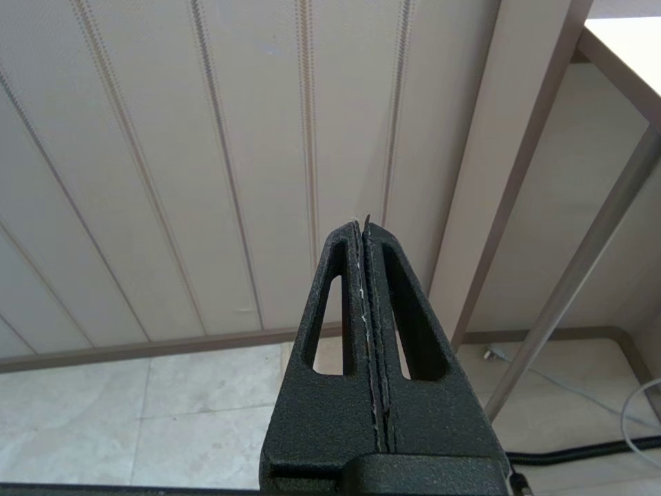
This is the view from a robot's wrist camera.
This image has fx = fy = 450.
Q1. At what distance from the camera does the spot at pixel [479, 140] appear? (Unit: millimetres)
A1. about 600mm

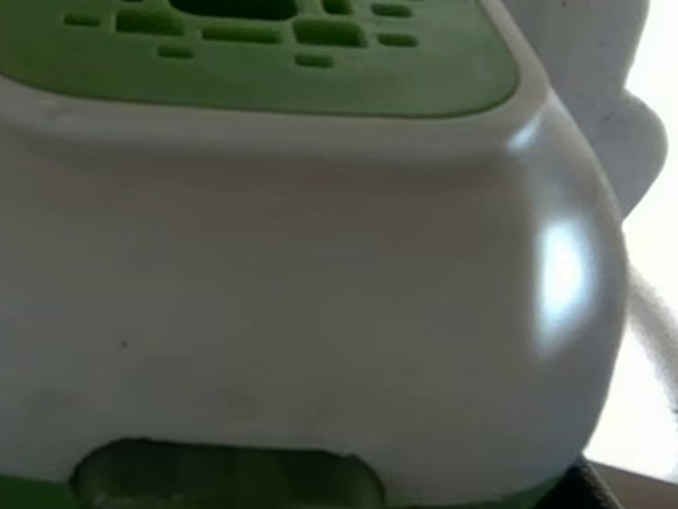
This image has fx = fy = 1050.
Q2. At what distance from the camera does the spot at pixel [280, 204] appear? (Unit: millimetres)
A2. about 65mm

